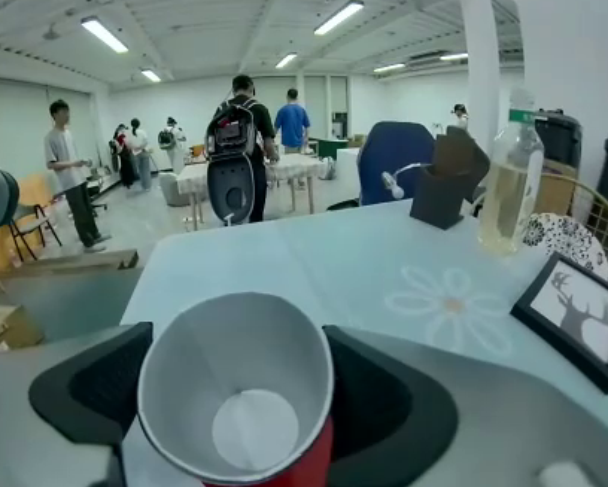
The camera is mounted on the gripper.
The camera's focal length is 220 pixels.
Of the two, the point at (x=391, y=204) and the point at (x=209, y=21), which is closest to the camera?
the point at (x=391, y=204)

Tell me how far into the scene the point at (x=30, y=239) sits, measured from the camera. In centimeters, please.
150.8 cm

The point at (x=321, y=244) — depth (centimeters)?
35.8 cm

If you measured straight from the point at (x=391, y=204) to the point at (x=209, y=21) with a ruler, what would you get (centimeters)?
386.9 cm

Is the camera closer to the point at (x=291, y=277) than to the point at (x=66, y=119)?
yep

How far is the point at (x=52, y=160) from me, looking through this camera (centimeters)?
120.6 cm

